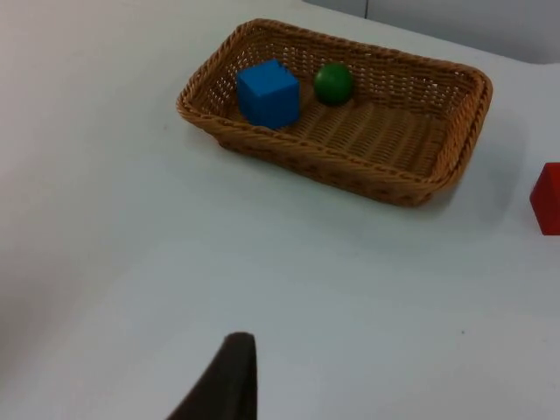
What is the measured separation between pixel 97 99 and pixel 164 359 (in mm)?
361

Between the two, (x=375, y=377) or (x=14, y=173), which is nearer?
(x=375, y=377)

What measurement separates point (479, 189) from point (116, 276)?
0.358 metres

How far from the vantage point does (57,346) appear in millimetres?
426

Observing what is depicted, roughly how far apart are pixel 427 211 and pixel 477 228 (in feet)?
0.156

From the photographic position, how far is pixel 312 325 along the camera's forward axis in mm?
435

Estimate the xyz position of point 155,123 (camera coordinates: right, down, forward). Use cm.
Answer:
(-14.1, -11.6, 60.9)

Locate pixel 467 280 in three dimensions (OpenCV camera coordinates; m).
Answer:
(0.163, 0.048, 0.463)

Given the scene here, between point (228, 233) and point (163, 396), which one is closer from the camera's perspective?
point (163, 396)

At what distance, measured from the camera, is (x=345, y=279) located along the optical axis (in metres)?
0.465

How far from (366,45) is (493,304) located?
31.4 cm

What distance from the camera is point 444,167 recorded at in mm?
474

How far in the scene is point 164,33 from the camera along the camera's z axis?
0.736 m

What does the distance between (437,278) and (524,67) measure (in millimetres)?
361

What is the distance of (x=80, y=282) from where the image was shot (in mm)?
466

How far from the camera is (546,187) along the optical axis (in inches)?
19.29

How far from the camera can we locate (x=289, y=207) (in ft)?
1.709

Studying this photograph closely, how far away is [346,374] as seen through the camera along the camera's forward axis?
408 mm

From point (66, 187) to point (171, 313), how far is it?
0.635 feet

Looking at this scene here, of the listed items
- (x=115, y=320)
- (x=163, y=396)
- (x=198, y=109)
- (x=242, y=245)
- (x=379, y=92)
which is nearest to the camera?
(x=163, y=396)

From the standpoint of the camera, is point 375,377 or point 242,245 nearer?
point 375,377

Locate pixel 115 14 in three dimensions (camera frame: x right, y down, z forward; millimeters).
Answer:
(-234, -303, 772)

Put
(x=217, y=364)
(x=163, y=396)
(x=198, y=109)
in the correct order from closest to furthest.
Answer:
(x=217, y=364)
(x=163, y=396)
(x=198, y=109)
